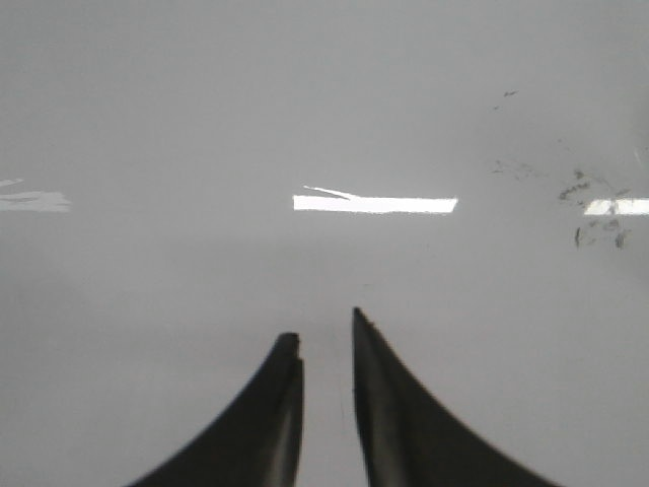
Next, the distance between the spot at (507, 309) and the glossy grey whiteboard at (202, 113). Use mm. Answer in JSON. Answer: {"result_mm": 278}
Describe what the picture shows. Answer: Two dark, blurry gripper fingers point toward a smooth, pale grey surface with bright reflections across it and some dark smudges on the right.
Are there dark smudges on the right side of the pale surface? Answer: Yes, there are dark smudges on the right side.
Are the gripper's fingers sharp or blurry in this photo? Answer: The gripper's fingers are blurry.
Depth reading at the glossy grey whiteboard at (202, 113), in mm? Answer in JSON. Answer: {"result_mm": 385}
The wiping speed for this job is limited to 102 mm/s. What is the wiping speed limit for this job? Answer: 102 mm/s
